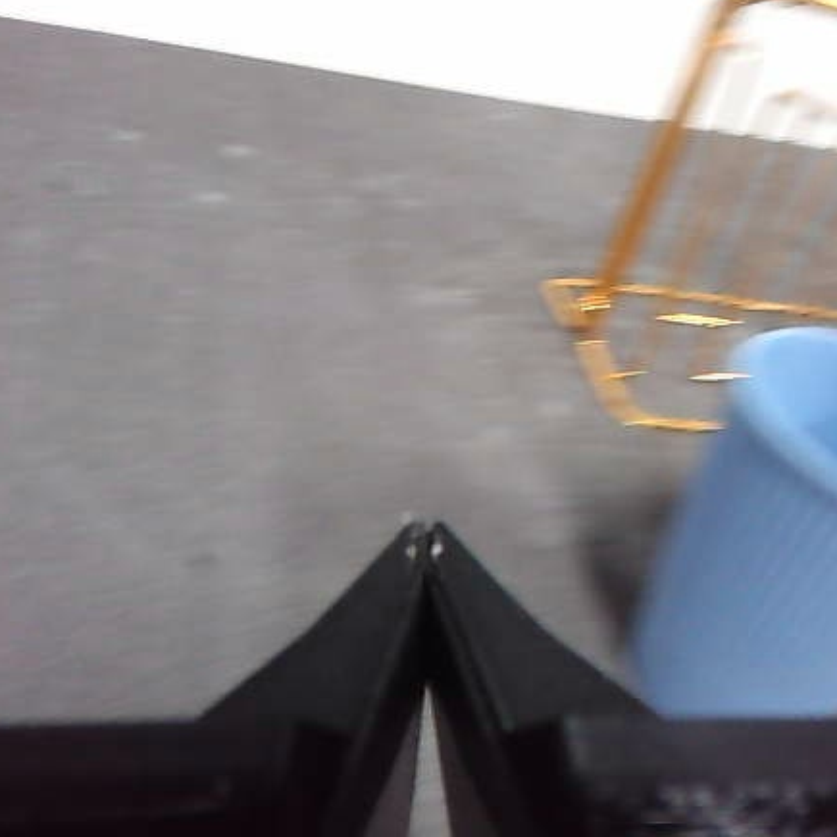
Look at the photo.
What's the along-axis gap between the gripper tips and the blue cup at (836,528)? I'd say 60 mm.
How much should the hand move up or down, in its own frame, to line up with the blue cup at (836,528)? Go 30 mm down.
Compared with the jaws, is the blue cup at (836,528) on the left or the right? Going by the photo, right.
